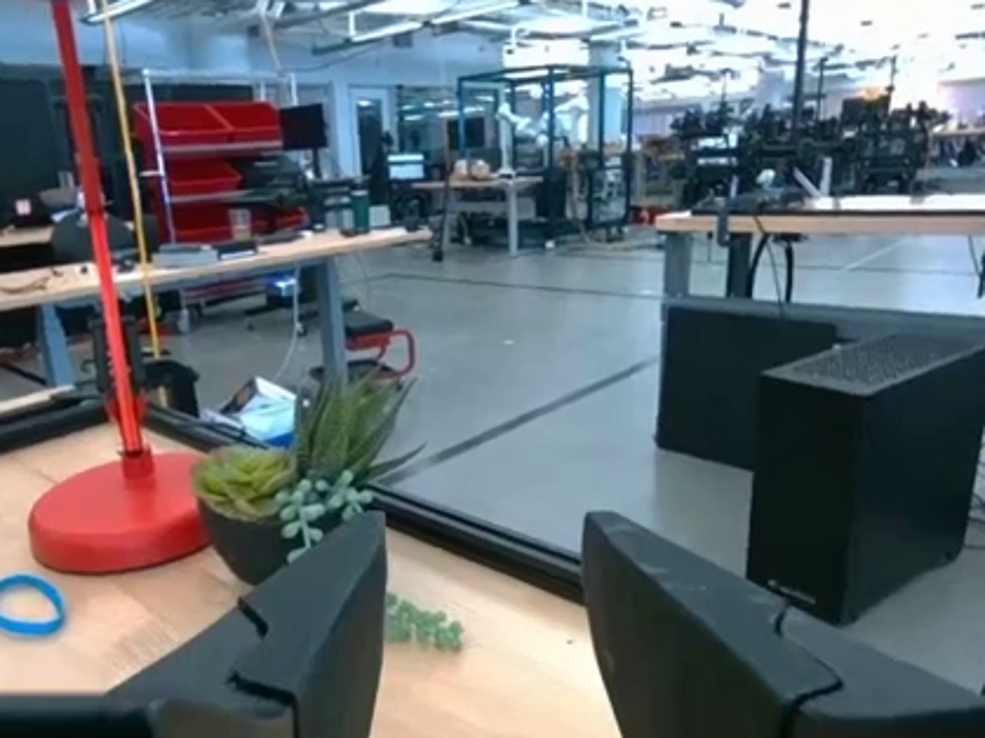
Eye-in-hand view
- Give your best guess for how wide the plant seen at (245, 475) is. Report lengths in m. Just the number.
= 0.060
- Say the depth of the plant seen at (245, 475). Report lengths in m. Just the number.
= 0.437
